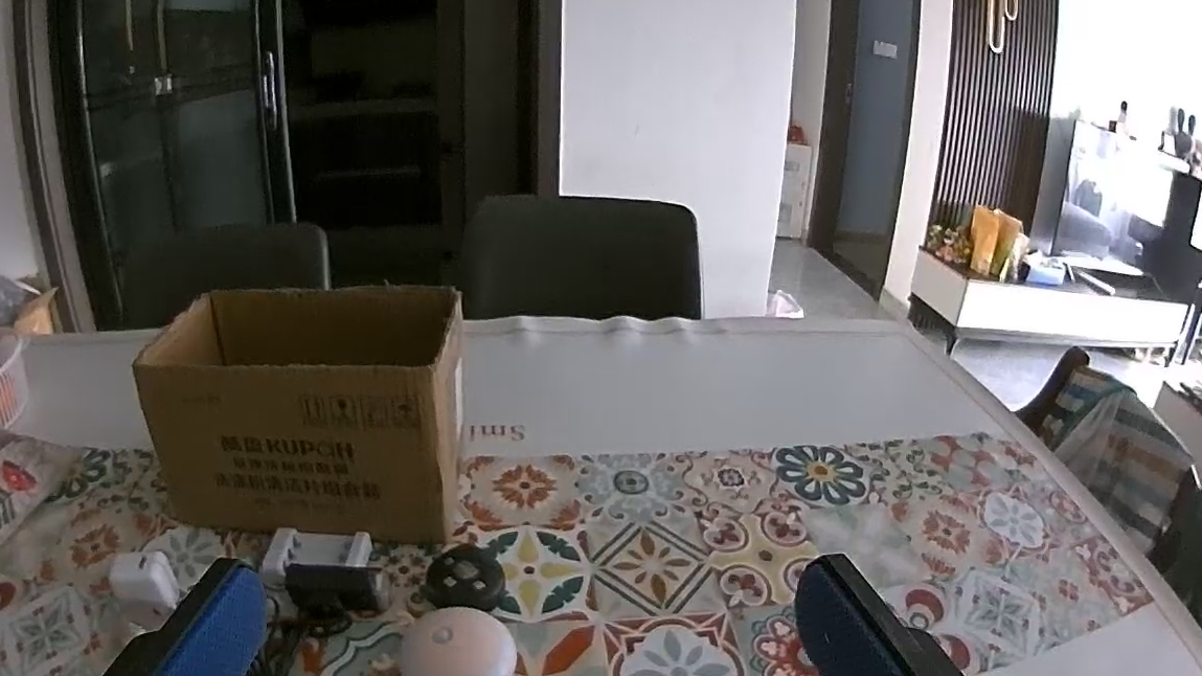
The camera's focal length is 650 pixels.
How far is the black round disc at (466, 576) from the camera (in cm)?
44.4
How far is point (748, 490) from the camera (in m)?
0.530
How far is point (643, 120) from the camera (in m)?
1.490
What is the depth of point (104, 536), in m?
0.456
